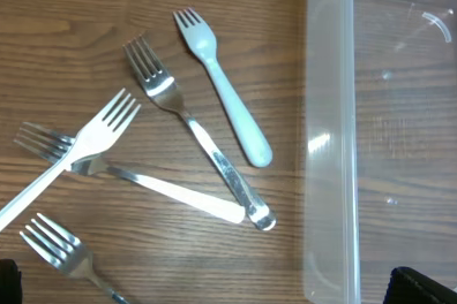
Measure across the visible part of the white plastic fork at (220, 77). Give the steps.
Real span ≈ 15.8 cm
Opposite edges: (184, 9), (267, 165)
Span in the image = sqrt((267 - 184)^2 + (165 - 9)^2) = 177 px
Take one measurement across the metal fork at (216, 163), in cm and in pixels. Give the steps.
Real span ≈ 19.8 cm
Opposite edges: (128, 43), (265, 229)
Span in the image = sqrt((265 - 128)^2 + (229 - 43)^2) = 231 px
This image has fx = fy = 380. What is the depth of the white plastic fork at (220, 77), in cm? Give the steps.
Distance from the camera = focal length * real span / span in the image = 380 * 15.8 / 177 = 33.9 cm
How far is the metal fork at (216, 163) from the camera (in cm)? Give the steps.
Distance from the camera = focal length * real span / span in the image = 380 * 19.8 / 231 = 32.6 cm
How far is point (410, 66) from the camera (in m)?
0.366
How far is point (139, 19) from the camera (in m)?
0.335
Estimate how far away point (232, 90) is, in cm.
32.5
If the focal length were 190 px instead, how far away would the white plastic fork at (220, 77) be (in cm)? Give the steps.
Distance from the camera = focal length * real span / span in the image = 190 * 15.8 / 177 = 17.0 cm
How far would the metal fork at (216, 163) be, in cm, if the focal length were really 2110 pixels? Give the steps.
Distance from the camera = focal length * real span / span in the image = 2110 * 19.8 / 231 = 180.9 cm
